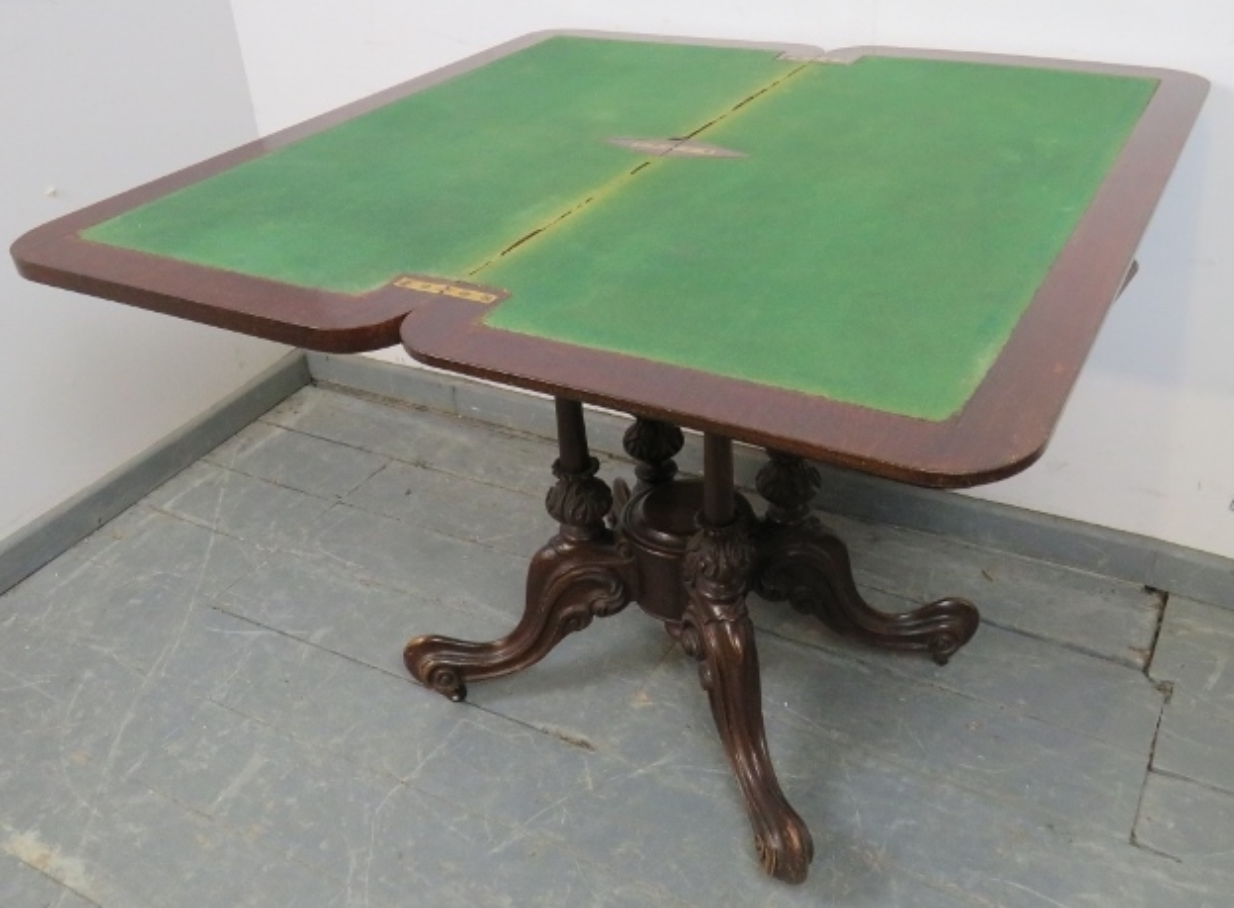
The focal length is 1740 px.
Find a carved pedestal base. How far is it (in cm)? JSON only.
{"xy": [693, 596], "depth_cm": 185.0}
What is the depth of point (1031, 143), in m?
1.700
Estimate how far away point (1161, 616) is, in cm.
212.9
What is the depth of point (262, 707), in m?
2.067
